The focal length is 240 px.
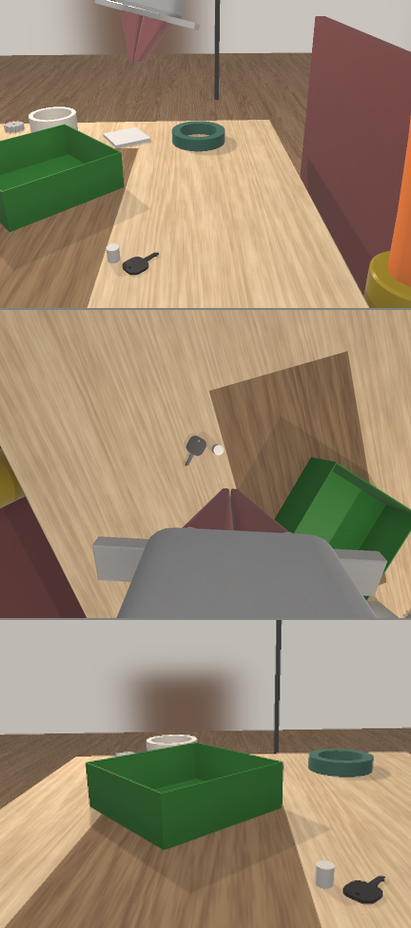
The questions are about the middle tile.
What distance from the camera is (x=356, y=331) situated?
0.391 meters

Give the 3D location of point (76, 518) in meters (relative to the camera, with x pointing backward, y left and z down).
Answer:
(-0.364, 0.192, 0.081)

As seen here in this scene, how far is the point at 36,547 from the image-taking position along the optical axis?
46.6 cm

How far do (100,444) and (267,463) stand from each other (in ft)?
0.851

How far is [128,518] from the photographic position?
1.235 feet

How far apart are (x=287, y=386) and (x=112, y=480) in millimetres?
309

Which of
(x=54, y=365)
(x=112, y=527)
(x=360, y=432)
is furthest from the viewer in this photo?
(x=360, y=432)

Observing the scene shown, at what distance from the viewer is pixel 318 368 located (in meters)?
0.390

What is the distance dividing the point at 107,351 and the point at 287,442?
0.302 meters

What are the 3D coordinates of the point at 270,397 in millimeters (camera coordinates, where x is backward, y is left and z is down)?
(-384, -103, -106)

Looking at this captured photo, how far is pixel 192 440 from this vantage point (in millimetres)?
371

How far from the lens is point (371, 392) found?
1.347ft

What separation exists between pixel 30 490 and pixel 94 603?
201 mm

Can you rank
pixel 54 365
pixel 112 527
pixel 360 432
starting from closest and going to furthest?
pixel 54 365
pixel 112 527
pixel 360 432

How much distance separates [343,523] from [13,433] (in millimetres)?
541

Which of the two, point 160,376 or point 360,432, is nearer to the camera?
point 160,376

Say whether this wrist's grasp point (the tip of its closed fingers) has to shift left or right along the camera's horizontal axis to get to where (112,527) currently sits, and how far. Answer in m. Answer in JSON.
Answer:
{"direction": "left", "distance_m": 0.157}

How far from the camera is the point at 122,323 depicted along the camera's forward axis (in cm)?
33.6

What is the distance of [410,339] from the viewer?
408 millimetres

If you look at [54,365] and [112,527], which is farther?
[112,527]

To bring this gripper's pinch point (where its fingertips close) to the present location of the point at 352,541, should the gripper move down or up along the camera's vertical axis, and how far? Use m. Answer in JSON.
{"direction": "down", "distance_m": 0.119}

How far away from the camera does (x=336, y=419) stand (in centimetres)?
40.8

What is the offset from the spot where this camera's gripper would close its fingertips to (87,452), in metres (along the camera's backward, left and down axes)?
(-0.216, 0.185, -0.039)

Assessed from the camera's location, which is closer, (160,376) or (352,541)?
(160,376)

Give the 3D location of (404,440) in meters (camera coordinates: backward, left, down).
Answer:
(-0.435, -0.355, -0.041)

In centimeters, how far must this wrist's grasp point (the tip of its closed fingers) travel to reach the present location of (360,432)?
38.4

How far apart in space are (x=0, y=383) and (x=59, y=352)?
8.7cm
